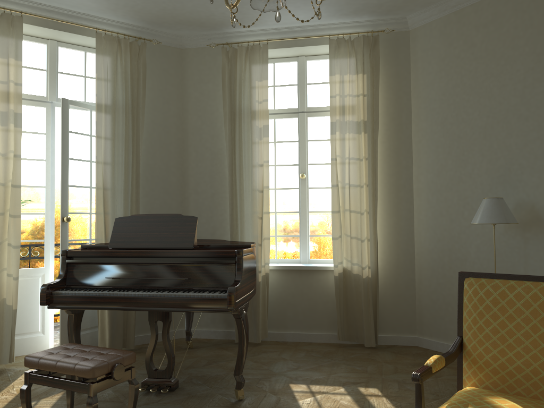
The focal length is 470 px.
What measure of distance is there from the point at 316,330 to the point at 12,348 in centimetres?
308

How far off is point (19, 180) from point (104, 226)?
2.98 feet

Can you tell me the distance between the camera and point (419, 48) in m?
5.17

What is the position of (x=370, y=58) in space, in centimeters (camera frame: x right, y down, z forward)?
(108, -160, 519)

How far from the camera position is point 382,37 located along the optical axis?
5.33 m

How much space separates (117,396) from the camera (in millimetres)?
3727

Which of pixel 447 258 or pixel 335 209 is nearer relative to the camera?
pixel 447 258

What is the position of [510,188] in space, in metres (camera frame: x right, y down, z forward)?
(2.18, -0.14, 4.31)

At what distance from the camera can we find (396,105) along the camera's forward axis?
17.3 ft

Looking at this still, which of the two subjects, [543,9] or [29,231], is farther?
[29,231]

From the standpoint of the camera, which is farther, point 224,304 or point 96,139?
point 96,139

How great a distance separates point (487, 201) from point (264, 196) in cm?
232

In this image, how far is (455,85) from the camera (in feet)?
15.7

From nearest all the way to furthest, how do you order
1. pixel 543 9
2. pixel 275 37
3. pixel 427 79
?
pixel 543 9
pixel 427 79
pixel 275 37

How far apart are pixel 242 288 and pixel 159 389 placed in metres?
1.17

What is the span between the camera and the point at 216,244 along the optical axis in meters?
3.85

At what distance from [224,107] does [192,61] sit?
2.60 ft

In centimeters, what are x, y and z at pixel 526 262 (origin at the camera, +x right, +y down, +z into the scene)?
(226, 52, 418)

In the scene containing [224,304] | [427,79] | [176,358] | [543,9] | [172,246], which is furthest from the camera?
[427,79]

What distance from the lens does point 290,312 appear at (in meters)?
5.40

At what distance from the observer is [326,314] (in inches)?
210

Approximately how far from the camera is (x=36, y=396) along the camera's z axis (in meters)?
3.74

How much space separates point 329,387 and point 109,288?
1.95 meters
